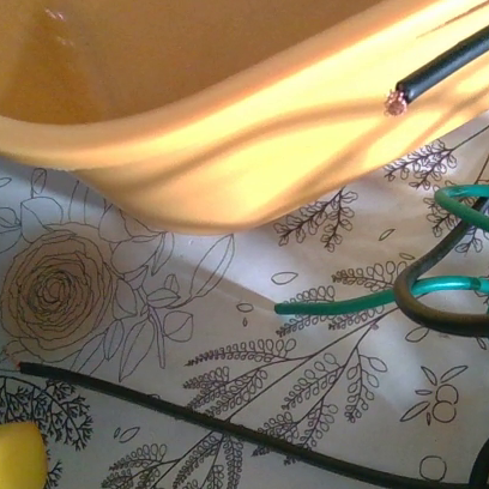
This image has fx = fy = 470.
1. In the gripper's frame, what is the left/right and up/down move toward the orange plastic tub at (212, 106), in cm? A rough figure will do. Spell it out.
left one centimetre, then up six centimetres
